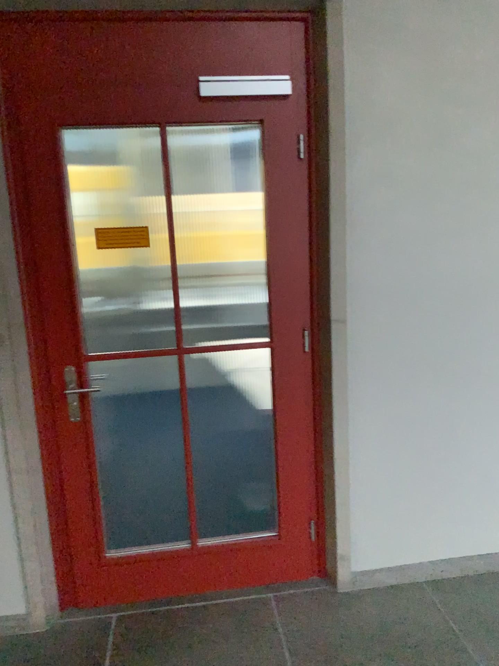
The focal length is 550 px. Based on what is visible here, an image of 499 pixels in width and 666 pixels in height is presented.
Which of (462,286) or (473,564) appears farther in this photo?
(473,564)

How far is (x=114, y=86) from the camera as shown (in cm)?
204

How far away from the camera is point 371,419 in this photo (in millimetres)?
2354

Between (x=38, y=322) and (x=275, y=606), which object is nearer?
(x=38, y=322)

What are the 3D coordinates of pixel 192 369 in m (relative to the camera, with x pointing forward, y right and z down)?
(2.26, -0.23, 0.18)

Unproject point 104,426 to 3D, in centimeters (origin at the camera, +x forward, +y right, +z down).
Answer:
(225, -59, 41)

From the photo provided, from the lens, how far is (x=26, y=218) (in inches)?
81.4

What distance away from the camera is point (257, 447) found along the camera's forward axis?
7.69 ft

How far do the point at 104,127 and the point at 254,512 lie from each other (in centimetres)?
169

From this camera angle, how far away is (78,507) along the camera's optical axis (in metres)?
2.30

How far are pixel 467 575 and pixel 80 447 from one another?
5.87 feet

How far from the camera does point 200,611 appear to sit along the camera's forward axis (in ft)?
7.64

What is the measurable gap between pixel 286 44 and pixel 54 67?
87 cm

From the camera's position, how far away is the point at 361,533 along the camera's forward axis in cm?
244

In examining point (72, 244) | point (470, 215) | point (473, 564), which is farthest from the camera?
point (473, 564)

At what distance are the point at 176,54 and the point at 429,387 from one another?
65.8 inches

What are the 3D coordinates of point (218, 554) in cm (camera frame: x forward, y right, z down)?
(242, -13, 100)

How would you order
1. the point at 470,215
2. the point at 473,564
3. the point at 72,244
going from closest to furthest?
1. the point at 72,244
2. the point at 470,215
3. the point at 473,564

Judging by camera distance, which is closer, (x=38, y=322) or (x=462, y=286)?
(x=38, y=322)

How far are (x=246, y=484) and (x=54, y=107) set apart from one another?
5.50 ft

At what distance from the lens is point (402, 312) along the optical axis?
2.28 meters

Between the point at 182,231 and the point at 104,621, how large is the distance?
5.37ft

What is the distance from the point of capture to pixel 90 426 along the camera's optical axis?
2.24 meters
